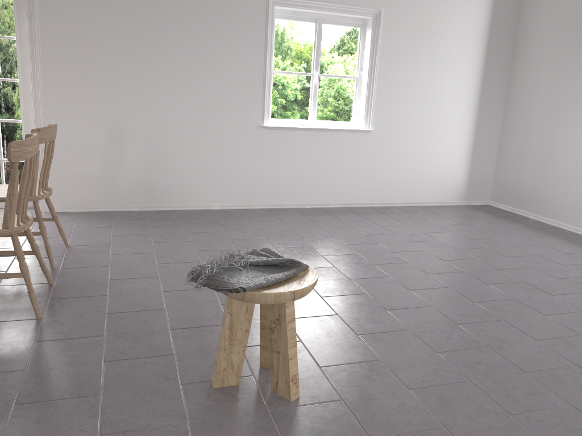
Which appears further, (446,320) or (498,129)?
(498,129)

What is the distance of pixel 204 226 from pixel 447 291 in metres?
2.20

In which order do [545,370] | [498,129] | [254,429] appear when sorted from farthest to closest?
[498,129], [545,370], [254,429]

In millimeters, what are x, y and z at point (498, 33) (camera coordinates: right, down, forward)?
(2332, -2082, 5673)

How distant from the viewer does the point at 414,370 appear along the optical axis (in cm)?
226

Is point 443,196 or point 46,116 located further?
point 443,196

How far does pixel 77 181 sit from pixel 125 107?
82cm

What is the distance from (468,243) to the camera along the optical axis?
14.5 ft

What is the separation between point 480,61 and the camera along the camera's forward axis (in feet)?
18.7

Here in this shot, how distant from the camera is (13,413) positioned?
1818 mm

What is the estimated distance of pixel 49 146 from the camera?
3.26 m

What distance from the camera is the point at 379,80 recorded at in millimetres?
5367

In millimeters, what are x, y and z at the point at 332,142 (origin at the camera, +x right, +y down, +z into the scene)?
(445, -803, 5371)

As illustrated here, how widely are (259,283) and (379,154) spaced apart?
399 centimetres

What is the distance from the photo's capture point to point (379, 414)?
76.1 inches

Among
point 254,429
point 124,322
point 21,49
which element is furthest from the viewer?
point 21,49

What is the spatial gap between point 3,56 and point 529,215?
18.0 feet

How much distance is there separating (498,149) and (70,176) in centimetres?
475

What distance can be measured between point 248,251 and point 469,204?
14.9ft

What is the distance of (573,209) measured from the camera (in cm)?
506

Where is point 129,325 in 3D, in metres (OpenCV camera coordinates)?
(-0.81, 0.54, 2.54)

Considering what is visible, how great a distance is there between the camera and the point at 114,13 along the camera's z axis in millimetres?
4435
